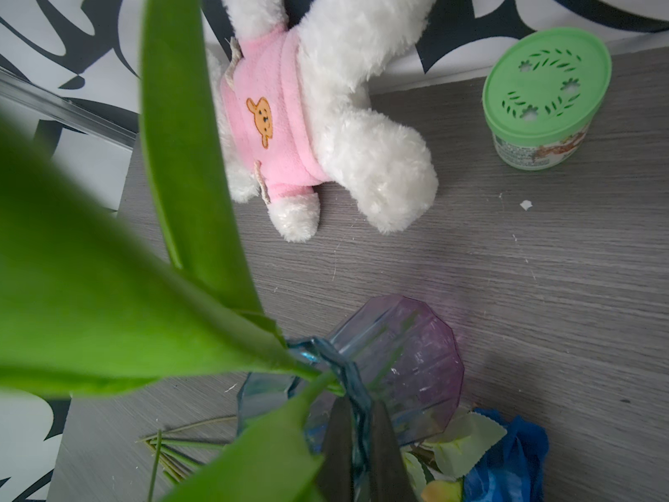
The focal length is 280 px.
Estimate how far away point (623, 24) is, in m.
0.205
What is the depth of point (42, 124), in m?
0.509
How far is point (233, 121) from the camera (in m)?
0.263
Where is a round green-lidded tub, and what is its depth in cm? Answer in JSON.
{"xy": [545, 83], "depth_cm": 17.1}
